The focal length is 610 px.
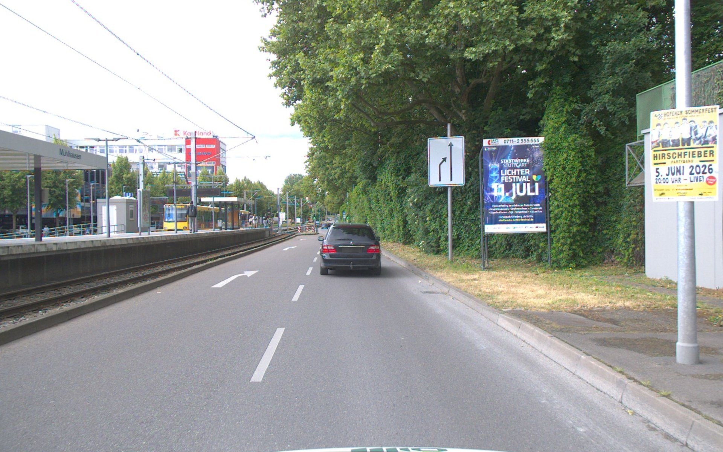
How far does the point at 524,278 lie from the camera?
580 inches

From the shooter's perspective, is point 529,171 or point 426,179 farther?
point 426,179

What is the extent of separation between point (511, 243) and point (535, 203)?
454 cm

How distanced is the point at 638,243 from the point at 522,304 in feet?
26.7

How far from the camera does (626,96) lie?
18.2m

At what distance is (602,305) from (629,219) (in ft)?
26.0

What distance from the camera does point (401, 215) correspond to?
1300 inches

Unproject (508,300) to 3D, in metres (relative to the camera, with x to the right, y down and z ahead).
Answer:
(2.48, 1.32, 10.70)

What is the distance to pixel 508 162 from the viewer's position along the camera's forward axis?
1782 cm

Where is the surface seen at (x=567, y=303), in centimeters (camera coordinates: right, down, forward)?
(328, 127, 997)

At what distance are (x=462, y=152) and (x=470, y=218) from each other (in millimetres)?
3182

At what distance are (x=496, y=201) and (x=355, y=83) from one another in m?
5.27

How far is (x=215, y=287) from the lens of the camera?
46.1ft

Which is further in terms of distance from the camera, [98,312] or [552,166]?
[552,166]

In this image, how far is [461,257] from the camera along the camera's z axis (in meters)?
22.2

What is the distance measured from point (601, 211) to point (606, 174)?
105cm

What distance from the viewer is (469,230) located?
2312 centimetres

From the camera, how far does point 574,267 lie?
1743 cm

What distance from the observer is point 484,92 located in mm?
26287

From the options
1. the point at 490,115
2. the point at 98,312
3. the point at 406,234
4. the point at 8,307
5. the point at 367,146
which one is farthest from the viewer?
the point at 367,146

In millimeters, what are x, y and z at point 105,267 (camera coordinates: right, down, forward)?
(-9491, 1555, 22047)

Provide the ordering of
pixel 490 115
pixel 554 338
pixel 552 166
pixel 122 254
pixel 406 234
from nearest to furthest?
pixel 554 338
pixel 552 166
pixel 490 115
pixel 122 254
pixel 406 234

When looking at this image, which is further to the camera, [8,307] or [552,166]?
[552,166]
